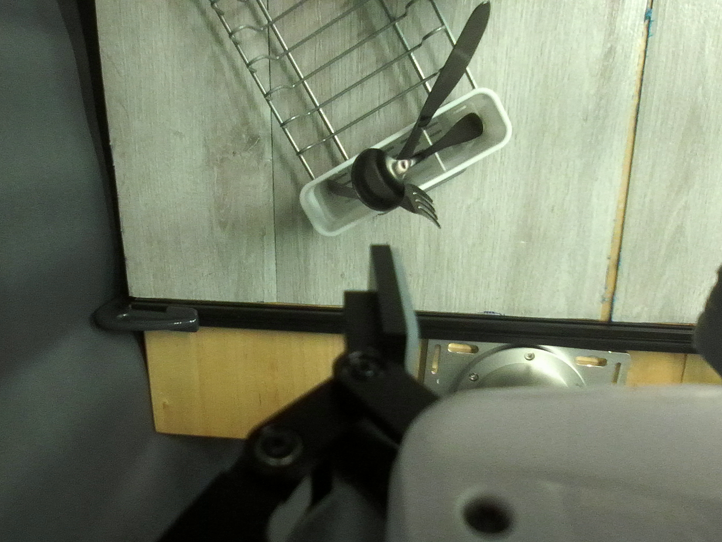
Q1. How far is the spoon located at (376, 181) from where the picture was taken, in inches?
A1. 13.7

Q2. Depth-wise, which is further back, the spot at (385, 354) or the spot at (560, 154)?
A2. spot at (560, 154)

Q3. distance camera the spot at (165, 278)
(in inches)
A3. 21.2

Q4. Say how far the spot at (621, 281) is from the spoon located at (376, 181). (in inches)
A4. 11.1

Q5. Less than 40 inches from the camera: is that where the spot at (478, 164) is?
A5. Yes

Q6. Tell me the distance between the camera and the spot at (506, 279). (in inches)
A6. 20.2

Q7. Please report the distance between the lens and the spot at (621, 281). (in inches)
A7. 19.8

